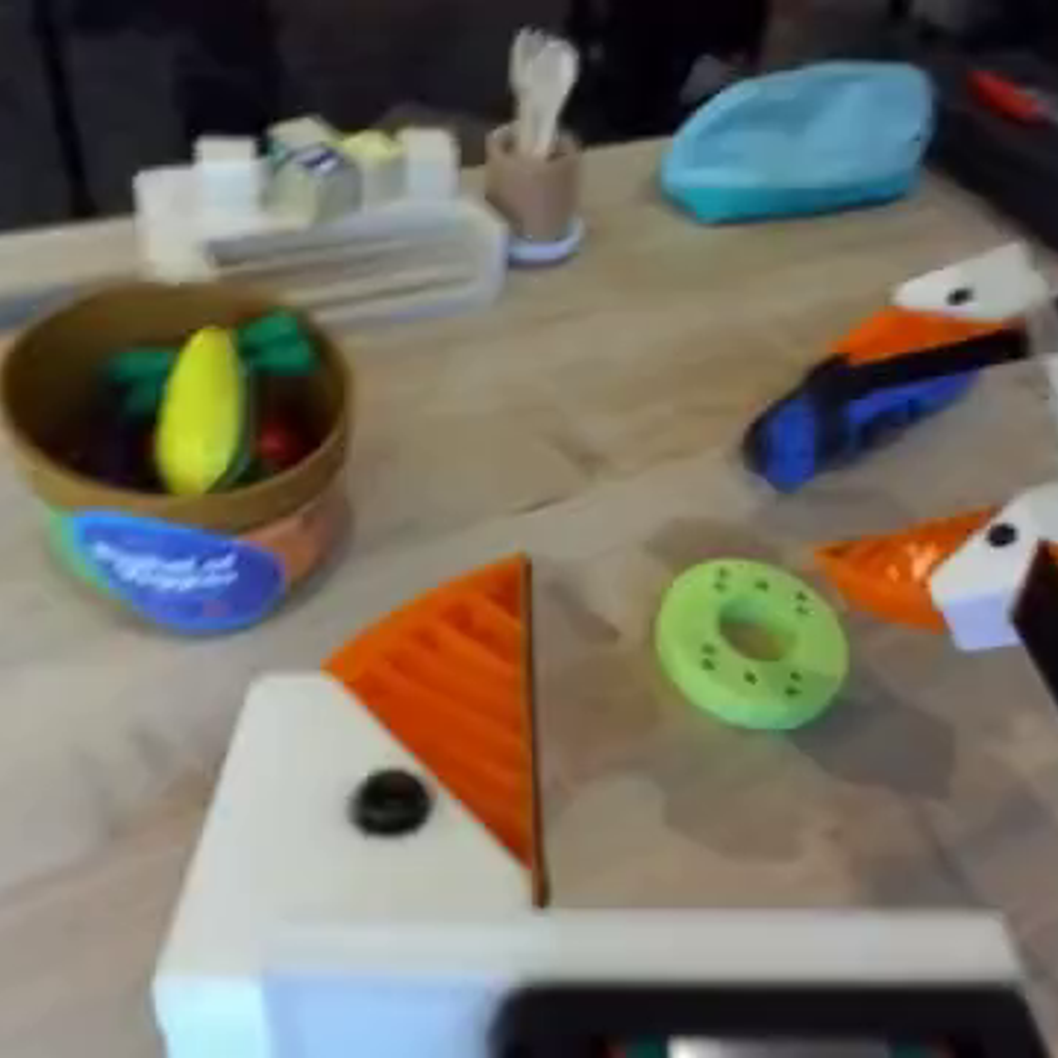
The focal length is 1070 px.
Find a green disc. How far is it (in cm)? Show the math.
Location: (750, 636)
Edge pixels: (665, 601), (836, 687)
Size in pixels = √((836 - 665)² + (687 - 601)²) = 191 px
True size ≈ 8.5 cm
Distance = focal length × true size / size in pixels = 1070 × 8.5 / 191 = 47.6 cm
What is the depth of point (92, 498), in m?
0.383
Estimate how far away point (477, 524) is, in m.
0.534
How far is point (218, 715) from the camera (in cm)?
43.9
